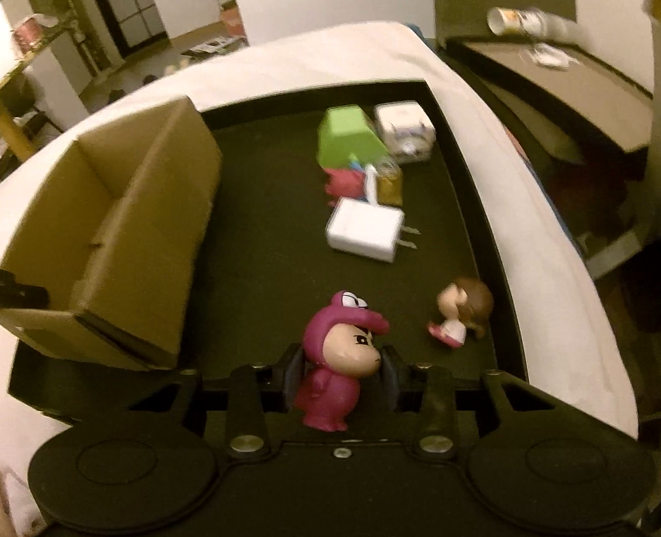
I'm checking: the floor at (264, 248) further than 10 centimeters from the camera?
Yes.
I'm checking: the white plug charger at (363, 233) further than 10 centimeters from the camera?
Yes.
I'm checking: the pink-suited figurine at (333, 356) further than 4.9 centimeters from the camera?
Yes.
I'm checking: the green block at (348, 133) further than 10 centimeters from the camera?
Yes.
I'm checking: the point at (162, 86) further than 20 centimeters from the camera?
Yes.
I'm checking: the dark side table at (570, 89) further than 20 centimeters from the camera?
Yes.
